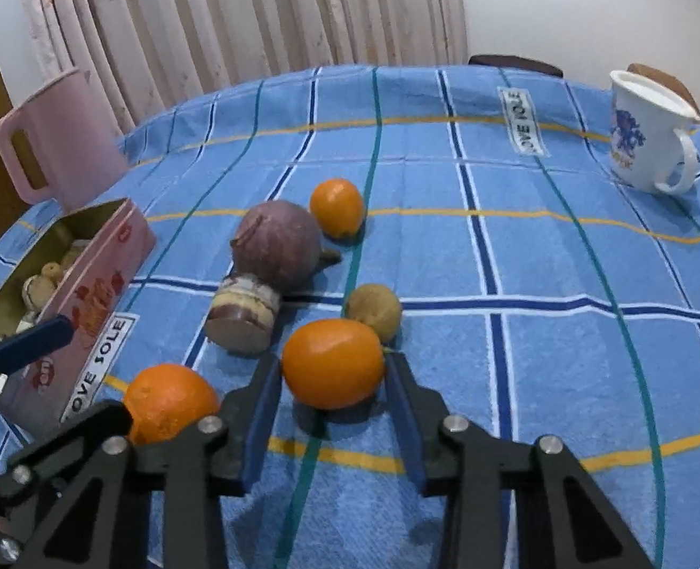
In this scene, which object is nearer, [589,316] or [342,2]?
[589,316]

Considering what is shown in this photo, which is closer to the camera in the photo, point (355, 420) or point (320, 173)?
point (355, 420)

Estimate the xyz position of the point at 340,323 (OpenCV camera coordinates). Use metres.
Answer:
(-0.003, 0.015, 0.120)

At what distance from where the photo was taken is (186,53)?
2.621ft

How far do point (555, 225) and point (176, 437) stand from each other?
0.23 metres

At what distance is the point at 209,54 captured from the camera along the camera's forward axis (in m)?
0.91

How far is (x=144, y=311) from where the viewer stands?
187 millimetres

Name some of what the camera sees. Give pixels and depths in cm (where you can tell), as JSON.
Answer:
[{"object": "white mug", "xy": [647, 139]}, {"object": "small brown fruit", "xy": [375, 313], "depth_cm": 13.7}, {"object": "pink jug", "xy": [58, 134]}, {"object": "purple round fruit", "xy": [279, 243], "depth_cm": 15.1}]

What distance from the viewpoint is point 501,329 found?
0.463ft

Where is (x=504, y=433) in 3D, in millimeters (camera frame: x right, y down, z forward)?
(61, 58, 109)

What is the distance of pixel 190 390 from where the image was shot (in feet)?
0.37

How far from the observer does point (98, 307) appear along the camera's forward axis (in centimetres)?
18.1

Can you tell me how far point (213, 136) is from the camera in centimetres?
37.9

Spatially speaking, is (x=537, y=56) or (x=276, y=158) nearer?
(x=276, y=158)

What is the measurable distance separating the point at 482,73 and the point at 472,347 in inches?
12.56

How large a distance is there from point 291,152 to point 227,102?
169mm

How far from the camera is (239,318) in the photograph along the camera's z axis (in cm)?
13.7

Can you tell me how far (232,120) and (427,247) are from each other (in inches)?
13.26
